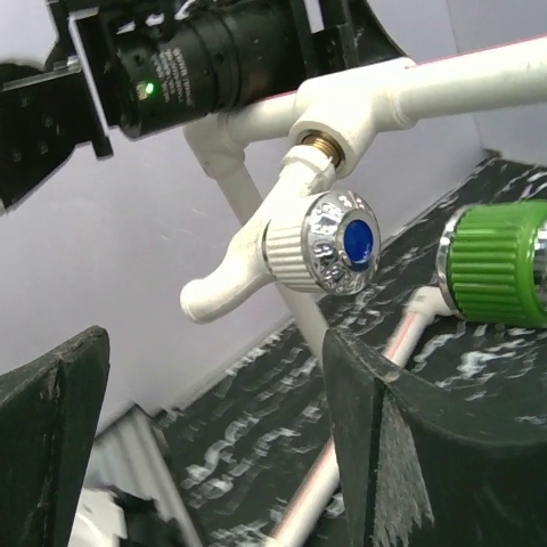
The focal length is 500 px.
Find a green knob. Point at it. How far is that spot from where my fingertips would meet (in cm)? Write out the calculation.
Where the fingertips would meet: pixel (214, 337), depth ~ 14.9 cm
Green knob: pixel (492, 261), depth ~ 13.8 cm
Ahead = object depth - fingertip depth = 13.8 - 14.9 = -1.1 cm
Right of the fingertips ~ 7.9 cm
Down from the fingertips ~ -2.2 cm
Straight-line distance = sqrt(ahead**2 + right**2 + down**2) = sqrt((-1.1)**2 + 7.9**2 + (-2.2)**2) = 8.3 cm
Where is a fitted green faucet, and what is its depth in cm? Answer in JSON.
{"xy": [539, 262], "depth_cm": 13.1}
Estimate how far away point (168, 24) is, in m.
0.26
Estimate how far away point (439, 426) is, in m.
0.07
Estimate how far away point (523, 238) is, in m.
0.13
